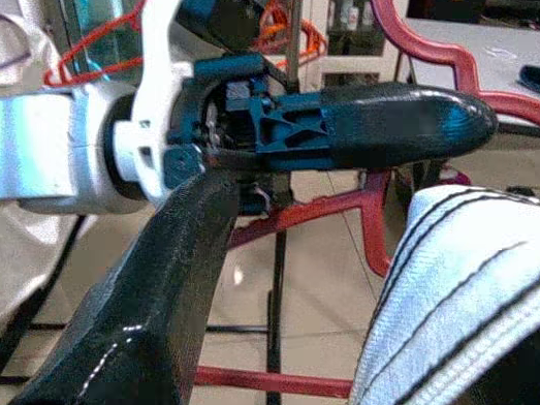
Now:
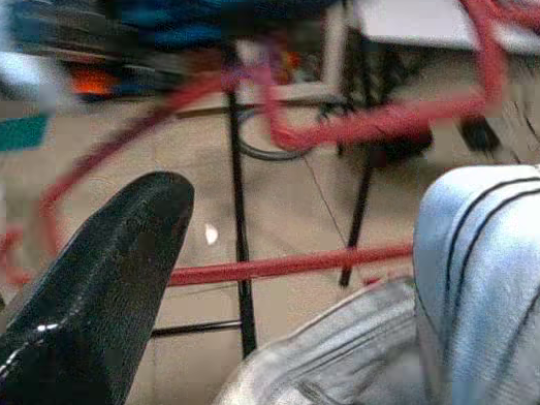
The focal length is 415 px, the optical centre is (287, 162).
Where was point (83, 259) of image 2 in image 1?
on the gripper
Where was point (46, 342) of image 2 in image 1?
on the gripper
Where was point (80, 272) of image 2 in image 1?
on the gripper
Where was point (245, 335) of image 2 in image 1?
[266, 393]
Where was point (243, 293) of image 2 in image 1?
[269, 348]
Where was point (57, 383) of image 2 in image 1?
on the gripper
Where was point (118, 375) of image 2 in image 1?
on the gripper
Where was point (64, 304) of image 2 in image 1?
on the gripper
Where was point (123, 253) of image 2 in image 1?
on the gripper
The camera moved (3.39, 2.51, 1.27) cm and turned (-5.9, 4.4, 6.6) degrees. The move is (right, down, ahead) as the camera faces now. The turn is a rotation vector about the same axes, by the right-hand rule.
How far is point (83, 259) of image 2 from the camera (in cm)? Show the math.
Same point in image 1: it moves with the camera, so can't triangulate
Depth by eye ≈ 6.6 cm
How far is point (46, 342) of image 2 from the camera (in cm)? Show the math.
Same point in image 1: it moves with the camera, so can't triangulate
Depth by eye ≈ 5.6 cm
